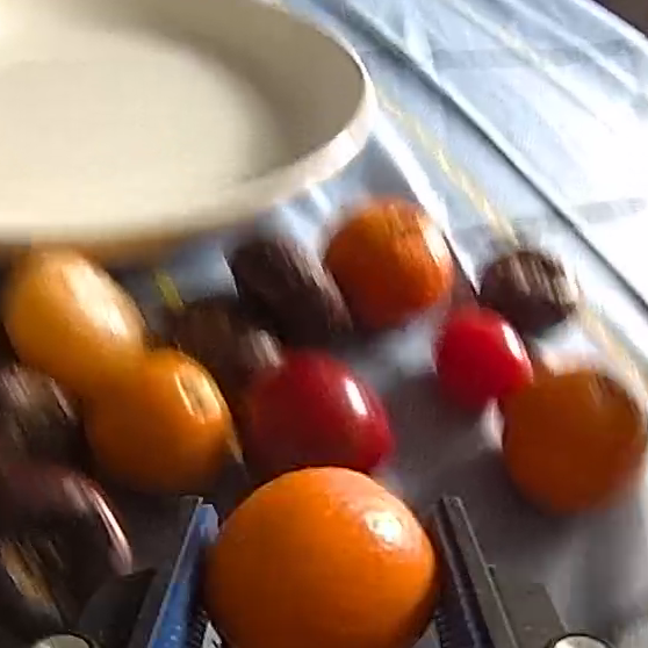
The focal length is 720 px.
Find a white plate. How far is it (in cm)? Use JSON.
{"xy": [119, 116], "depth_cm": 31.3}
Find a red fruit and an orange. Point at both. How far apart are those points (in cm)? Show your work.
Red fruit: at (480, 358), depth ~ 22.0 cm
Orange: at (318, 573), depth ~ 9.0 cm
Gap across the image ~ 5.6 cm
Depth gap = 22.0 - 9.0 = 13.0 cm
Total distance = sqrt(gap across the image**2 + depth gap**2) = sqrt(5.6**2 + 13.0**2) = 14.2 cm
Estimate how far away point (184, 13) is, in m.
0.374
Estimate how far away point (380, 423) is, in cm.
18.8
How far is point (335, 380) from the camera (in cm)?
18.2
